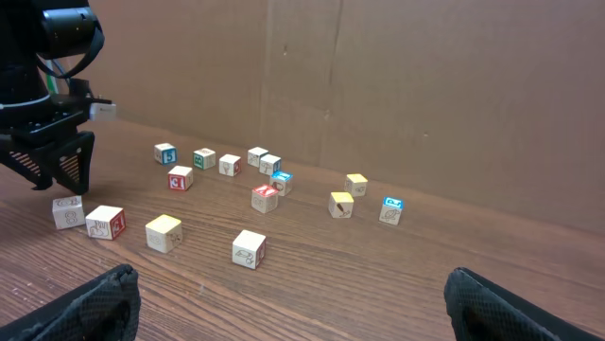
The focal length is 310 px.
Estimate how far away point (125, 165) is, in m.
0.568
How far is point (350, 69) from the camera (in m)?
0.570
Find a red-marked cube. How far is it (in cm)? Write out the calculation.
Pixel: (266, 195)
Endpoints: (265, 185), (265, 212)
Size in pixels = 212 - 185 = 27 px
Physical size ≈ 4.2 cm
Distance = focal length × physical size / size in pixels = 310 × 4.2 / 27 = 48.2 cm
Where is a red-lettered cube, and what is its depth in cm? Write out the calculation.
Pixel: (181, 173)
Endpoints: (168, 178), (192, 178)
Size in pixels = 192 - 168 = 24 px
Physical size ≈ 3.7 cm
Distance = focal length × physical size / size in pixels = 310 × 3.7 / 24 = 47.8 cm
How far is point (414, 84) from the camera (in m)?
0.543
